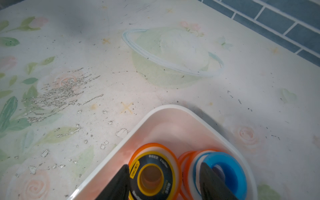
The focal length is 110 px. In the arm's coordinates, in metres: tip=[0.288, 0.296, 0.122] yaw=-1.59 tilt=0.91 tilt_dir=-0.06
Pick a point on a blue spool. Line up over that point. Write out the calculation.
Blue spool: at (226, 170)
Where the gripper would land: (160, 165)
Offset right in the picture ≈ 0.084 m
Offset up in the picture ≈ -0.004 m
Picture right, in the arm's axes = (cos(yaw), sin(yaw)) = (cos(-1.59), sin(-1.59)) = (-0.019, -1.000)
Picture up, in the arm's axes = (-sin(yaw), cos(yaw)) = (1.000, -0.019)
Move = offset right * picture right + offset up * picture up = 0.084 * (-0.019, -1.000) + (-0.004) * (1.000, -0.019) = (-0.006, -0.084) m
Goal = tip + move = (0.288, 0.296) + (-0.006, -0.084) = (0.282, 0.212) m
Length of the move = sqrt((-0.006)^2 + (-0.084)^2) = 0.084 m
Lined up to begin with (within 0.02 m)? 0.084 >= 0.02, so no
